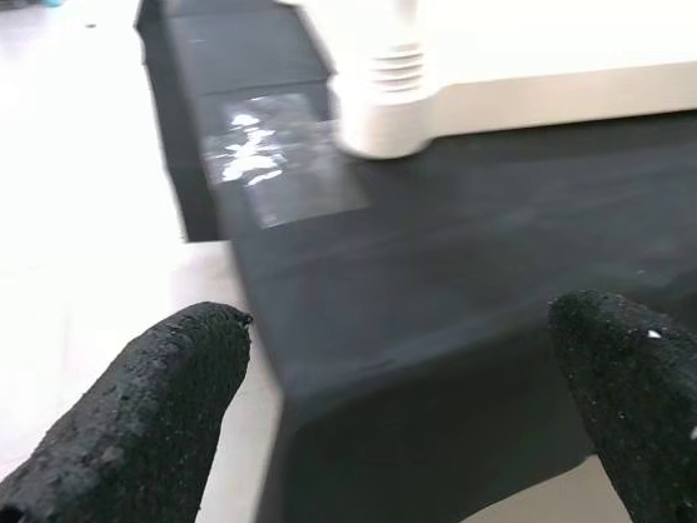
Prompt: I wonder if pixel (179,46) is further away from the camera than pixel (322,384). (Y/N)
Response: Y

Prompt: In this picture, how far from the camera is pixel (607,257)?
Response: Roughly 21.2 centimetres

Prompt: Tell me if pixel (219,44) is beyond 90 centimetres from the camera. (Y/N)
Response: N

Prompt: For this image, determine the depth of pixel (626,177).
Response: Roughly 25.9 centimetres

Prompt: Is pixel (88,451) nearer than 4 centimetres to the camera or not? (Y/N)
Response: N

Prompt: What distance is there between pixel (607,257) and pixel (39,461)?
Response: Roughly 21.3 centimetres

